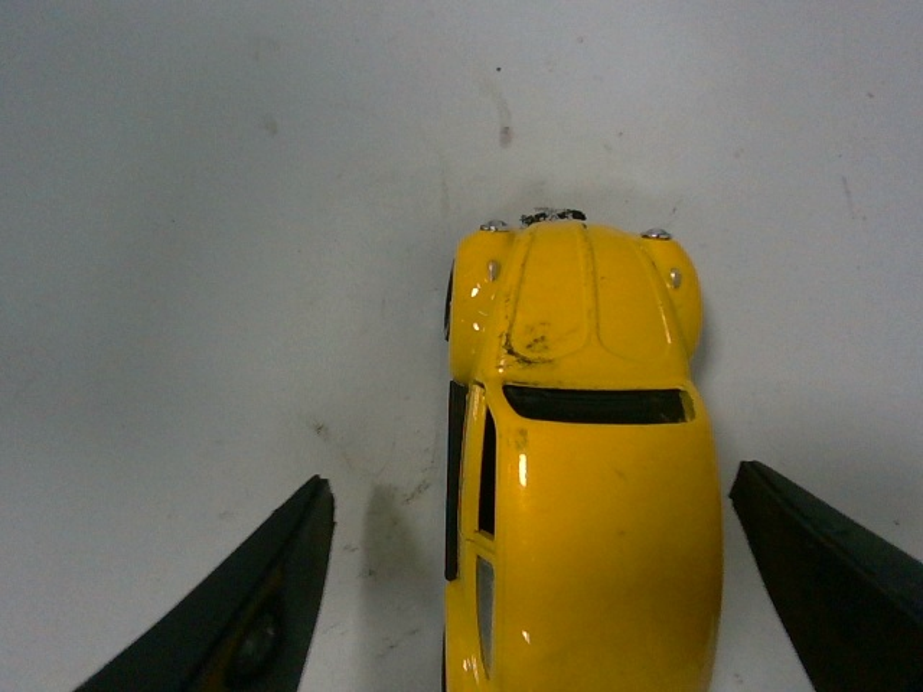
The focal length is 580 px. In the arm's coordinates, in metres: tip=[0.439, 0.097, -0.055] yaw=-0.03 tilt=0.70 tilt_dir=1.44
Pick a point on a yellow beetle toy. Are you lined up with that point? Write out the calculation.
Yellow beetle toy: at (584, 477)
Where the gripper would land if lowered vertically: (507, 481)
Offset right in the picture ≈ 0.009 m
Offset up in the picture ≈ 0.001 m
Picture right, in the arm's axes = (cos(yaw), sin(yaw)) = (cos(-0.03), sin(-0.03)) = (1.000, -0.030)
Picture up, in the arm's axes = (-sin(yaw), cos(yaw)) = (0.030, 1.000)
Move = offset right × picture right + offset up × picture up = 0.009 × (1.000, -0.030) + 0.001 × (0.030, 1.000) = (0.009, 0.001) m
Target = tip + move = (0.439, 0.097) + (0.009, 0.001) = (0.448, 0.098) m
Length of the move = √(0.009² + 0.001²) = 0.009 m
Lined up (within 0.02 m)? 0.009 < 0.02, so yes
